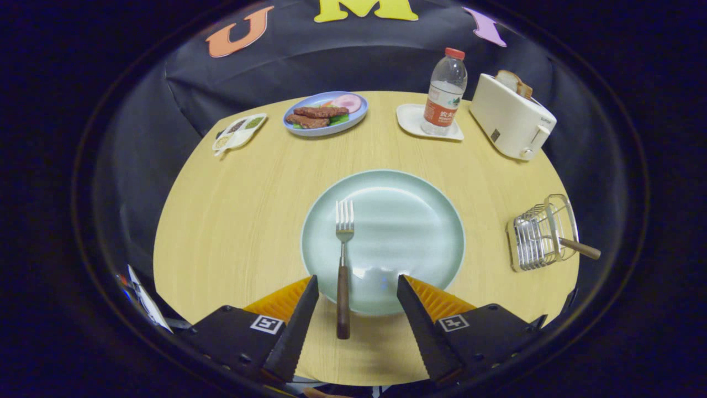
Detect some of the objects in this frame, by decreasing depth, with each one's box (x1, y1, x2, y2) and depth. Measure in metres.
blue oval plate: [282, 91, 368, 137], 0.406 m
white square plate: [396, 104, 464, 141], 0.361 m
fork with wooden handle: [335, 200, 354, 339], 0.246 m
light green plate: [301, 170, 466, 316], 0.231 m
plastic water bottle: [421, 48, 467, 135], 0.192 m

